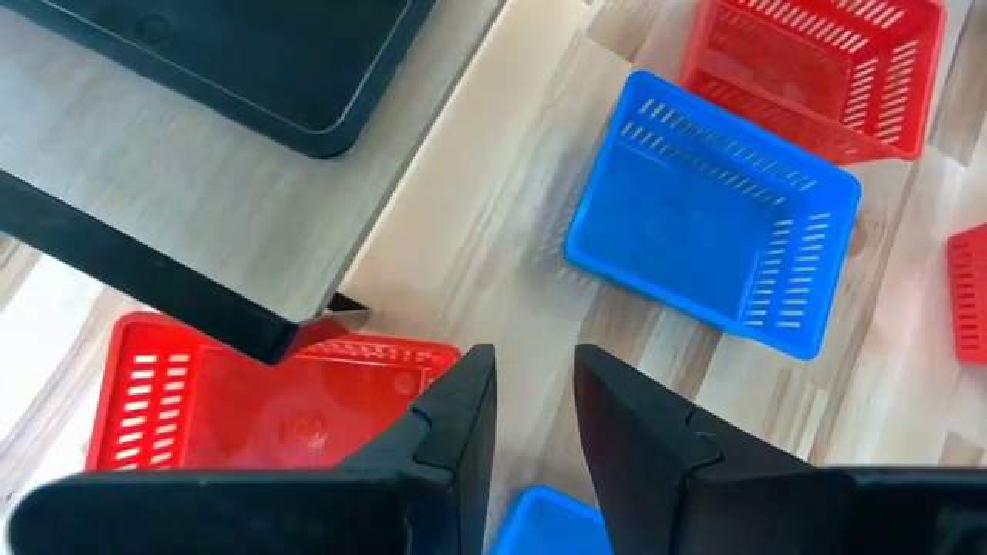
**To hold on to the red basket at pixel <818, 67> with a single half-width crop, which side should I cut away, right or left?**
Left.

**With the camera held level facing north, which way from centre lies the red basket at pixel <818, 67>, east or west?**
East.

